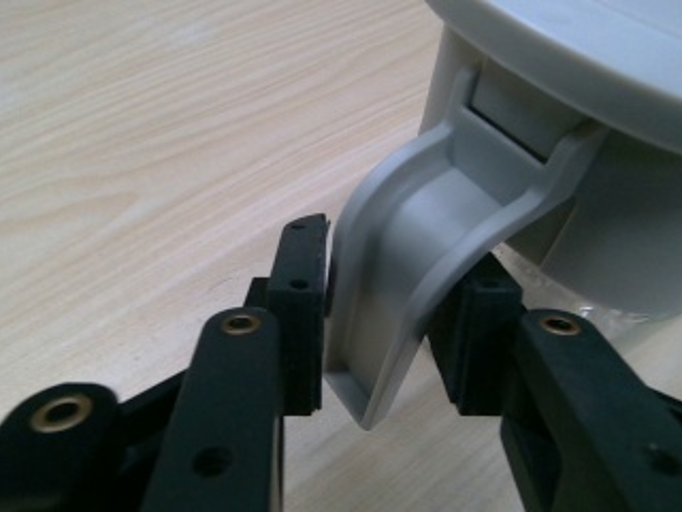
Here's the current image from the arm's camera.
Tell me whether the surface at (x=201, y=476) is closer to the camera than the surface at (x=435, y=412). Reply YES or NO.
YES

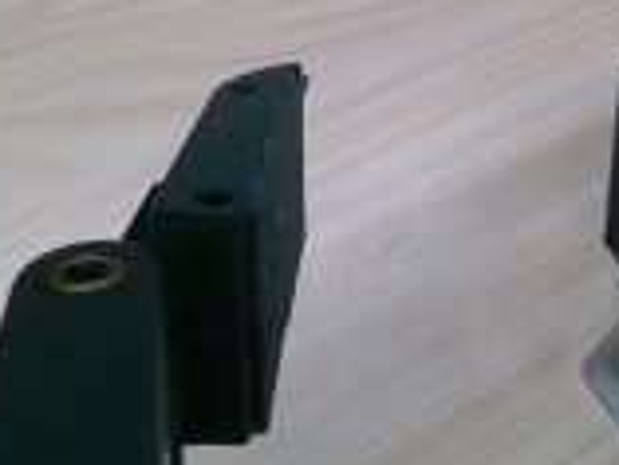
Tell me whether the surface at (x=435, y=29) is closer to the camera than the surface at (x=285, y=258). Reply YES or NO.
NO

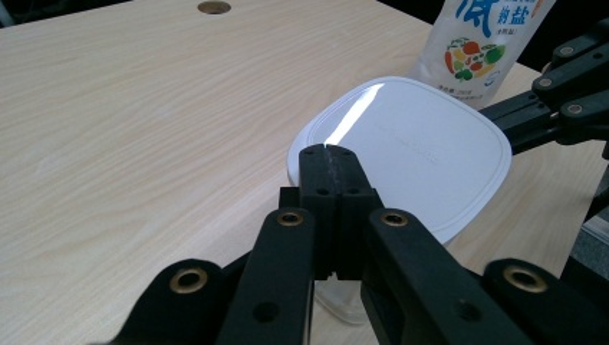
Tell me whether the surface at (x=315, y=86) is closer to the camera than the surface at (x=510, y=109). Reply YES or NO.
NO

